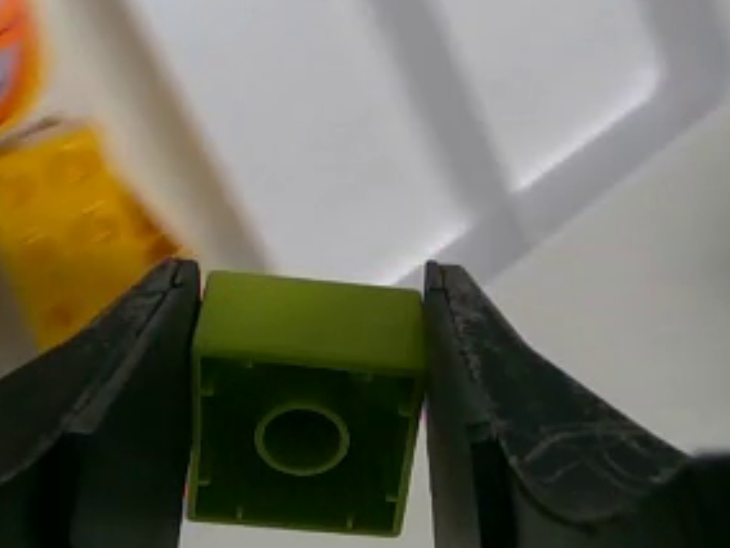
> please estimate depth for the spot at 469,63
About 33.5 cm from the camera.
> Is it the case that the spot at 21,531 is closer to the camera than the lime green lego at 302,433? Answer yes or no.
yes
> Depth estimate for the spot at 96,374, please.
Looks like 9.9 cm.
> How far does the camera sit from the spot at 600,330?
Estimated at 39.2 cm.
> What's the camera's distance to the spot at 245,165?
It's about 30.3 cm away.
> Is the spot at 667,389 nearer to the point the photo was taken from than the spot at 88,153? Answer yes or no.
no
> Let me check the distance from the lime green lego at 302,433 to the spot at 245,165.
That's roughly 18.0 cm.
